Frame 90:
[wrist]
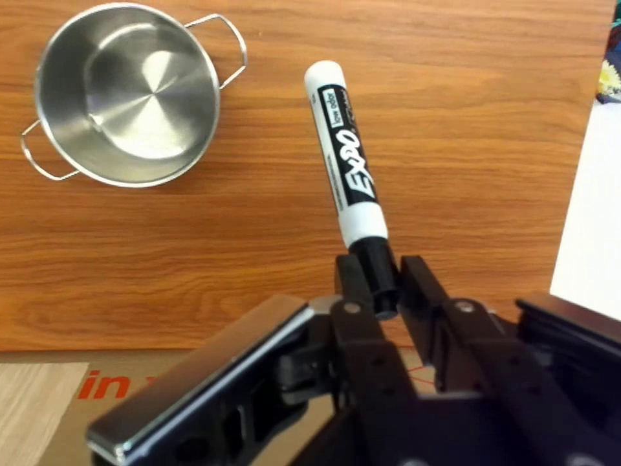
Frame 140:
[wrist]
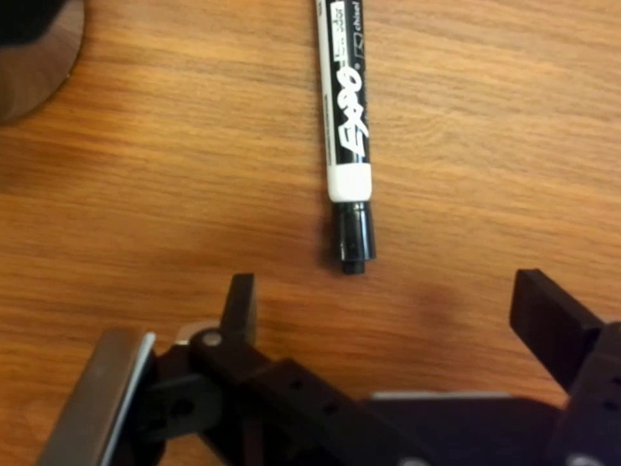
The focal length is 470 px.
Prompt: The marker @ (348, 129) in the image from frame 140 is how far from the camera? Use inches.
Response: 7.4 inches

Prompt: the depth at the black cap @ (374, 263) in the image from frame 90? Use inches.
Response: 6.4 inches

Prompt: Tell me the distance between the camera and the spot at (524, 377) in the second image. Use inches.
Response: 8.0 inches

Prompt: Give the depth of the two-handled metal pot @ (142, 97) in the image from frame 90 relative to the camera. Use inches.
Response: 12.4 inches

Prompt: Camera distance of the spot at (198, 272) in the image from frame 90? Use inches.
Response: 14.3 inches

